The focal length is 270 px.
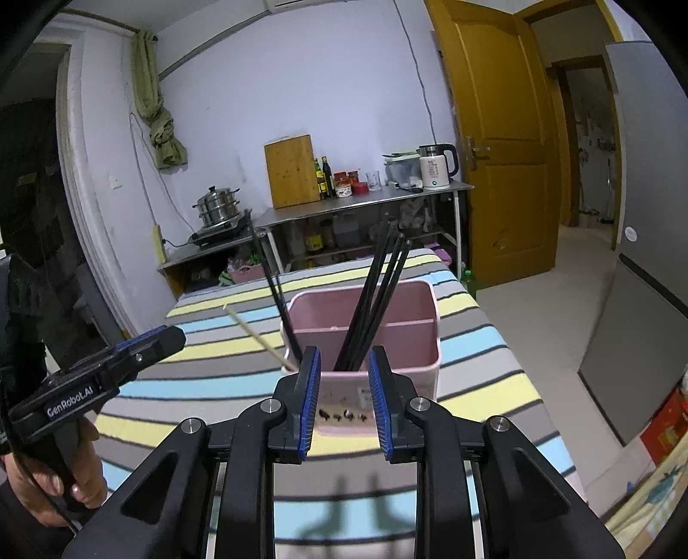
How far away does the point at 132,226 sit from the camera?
1.11 m

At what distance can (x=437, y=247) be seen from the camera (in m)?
1.53

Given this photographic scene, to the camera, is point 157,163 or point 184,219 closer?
point 157,163

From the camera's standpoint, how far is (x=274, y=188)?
160.2 cm

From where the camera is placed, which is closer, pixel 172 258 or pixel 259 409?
pixel 259 409

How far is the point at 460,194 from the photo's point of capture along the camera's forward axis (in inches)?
54.84

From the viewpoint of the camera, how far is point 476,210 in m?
1.37

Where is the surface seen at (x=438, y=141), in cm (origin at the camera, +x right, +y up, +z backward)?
(64.7, 99.7, -150.2)

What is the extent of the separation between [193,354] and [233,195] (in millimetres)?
1227

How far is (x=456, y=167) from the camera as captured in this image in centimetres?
117.1

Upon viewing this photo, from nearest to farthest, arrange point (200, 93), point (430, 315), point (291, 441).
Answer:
point (291, 441)
point (430, 315)
point (200, 93)

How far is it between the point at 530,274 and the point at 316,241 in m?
1.57

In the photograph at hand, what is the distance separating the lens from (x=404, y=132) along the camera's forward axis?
4.841ft

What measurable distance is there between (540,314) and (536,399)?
142.1cm

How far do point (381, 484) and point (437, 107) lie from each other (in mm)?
1933

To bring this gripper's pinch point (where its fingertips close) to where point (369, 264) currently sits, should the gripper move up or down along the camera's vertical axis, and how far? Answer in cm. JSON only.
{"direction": "up", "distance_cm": 10.0}

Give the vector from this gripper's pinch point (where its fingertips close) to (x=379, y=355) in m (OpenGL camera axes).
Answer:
(0.015, 0.007, 0.016)

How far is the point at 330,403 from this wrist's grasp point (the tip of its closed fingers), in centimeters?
14.6

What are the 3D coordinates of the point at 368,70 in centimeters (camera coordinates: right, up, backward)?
(17.0, 140.2, -126.6)

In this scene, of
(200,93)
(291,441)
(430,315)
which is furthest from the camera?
(200,93)

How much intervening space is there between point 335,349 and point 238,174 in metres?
1.70

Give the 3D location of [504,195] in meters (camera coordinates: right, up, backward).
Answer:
(0.988, 0.572, -1.327)

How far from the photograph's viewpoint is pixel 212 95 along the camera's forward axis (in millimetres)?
1277

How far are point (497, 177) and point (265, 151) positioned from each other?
146.2cm

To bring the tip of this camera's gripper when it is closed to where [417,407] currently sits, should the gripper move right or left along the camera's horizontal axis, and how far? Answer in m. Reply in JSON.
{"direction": "right", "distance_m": 0.023}

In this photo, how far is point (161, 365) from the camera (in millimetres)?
453

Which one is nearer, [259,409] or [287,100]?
[259,409]
